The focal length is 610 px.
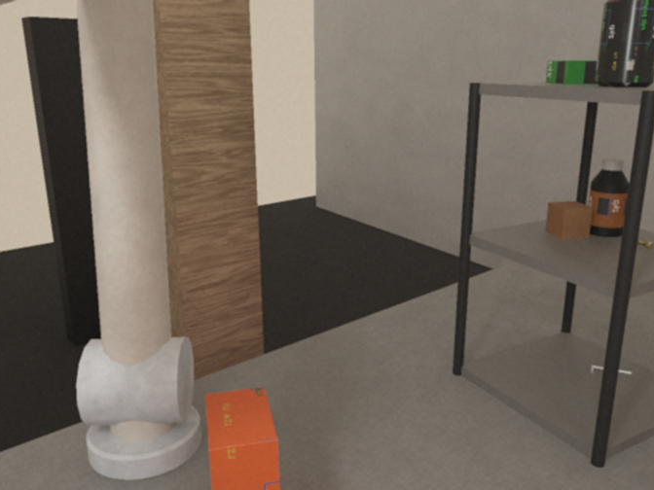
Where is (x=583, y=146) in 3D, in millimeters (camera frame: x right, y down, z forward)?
(431, -166, 1000)

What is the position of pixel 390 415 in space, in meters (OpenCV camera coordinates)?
(0.092, 0.247, 0.872)

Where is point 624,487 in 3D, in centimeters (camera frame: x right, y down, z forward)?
(35.8, 29.2, 71.5)

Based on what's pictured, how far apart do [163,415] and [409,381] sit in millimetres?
398

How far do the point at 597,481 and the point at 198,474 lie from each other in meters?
0.489

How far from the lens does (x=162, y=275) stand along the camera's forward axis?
2.453ft

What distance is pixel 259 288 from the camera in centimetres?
176.9

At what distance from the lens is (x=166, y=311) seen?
0.763 metres

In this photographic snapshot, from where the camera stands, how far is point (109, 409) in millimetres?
735

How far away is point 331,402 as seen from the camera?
91.0cm

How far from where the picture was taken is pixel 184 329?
164.3cm

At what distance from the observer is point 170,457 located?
75.3cm

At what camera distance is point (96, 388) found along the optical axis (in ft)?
2.389

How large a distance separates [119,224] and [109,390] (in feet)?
0.652

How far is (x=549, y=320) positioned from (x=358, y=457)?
0.583 metres

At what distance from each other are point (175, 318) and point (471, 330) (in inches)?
34.17

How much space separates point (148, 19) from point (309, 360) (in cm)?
59.3

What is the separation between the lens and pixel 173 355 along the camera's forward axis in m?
0.746
